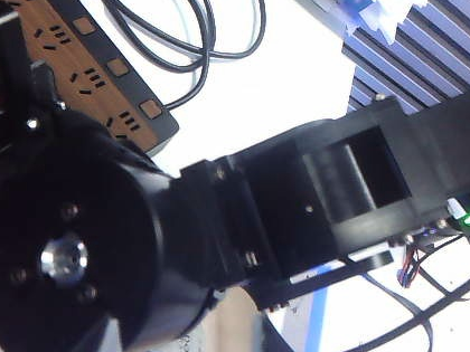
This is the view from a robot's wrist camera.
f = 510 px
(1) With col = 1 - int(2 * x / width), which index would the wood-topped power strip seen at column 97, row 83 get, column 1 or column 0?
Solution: Column 1
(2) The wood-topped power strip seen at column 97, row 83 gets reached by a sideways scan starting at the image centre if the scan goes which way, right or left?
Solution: Left
